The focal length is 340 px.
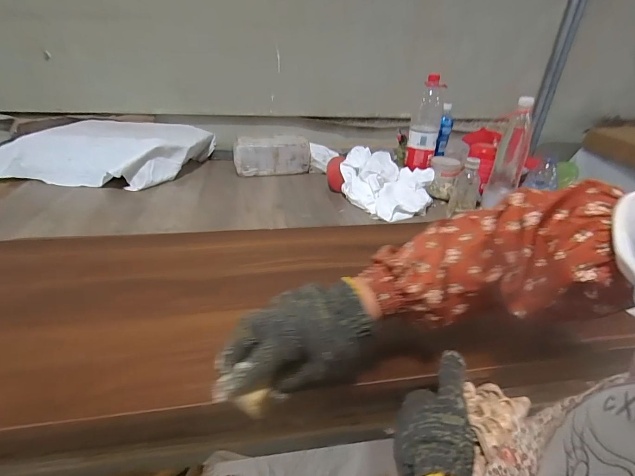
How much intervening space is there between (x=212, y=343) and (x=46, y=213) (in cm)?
71.1

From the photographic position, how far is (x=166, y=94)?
1.434m

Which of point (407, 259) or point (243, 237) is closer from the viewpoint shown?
point (407, 259)

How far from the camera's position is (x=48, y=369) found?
356 millimetres

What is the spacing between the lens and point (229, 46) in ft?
4.222

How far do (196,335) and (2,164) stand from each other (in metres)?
0.988

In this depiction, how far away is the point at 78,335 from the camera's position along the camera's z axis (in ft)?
1.291

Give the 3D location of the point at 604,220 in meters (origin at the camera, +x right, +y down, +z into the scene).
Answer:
(0.215, -0.013, 0.257)

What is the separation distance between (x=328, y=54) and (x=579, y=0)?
0.949 metres

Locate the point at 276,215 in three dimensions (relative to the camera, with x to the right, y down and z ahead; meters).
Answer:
(-0.104, -0.058, 0.878)

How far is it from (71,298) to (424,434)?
0.450m

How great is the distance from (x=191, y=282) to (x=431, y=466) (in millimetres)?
366

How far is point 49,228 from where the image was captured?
0.740 metres

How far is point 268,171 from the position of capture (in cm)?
108.2

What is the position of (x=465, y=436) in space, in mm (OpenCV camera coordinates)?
(133, 178, 307)

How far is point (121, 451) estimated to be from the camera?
1.255 ft

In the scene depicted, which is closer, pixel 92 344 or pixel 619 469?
pixel 619 469

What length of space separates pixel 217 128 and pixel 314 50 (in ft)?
1.732

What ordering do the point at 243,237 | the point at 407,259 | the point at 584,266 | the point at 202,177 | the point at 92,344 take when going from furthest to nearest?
1. the point at 202,177
2. the point at 243,237
3. the point at 92,344
4. the point at 407,259
5. the point at 584,266

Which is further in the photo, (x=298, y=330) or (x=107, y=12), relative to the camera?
(x=107, y=12)

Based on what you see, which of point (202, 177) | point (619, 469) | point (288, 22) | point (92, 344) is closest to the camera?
point (619, 469)

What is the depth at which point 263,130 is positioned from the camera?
4.519ft

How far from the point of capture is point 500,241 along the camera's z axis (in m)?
0.321
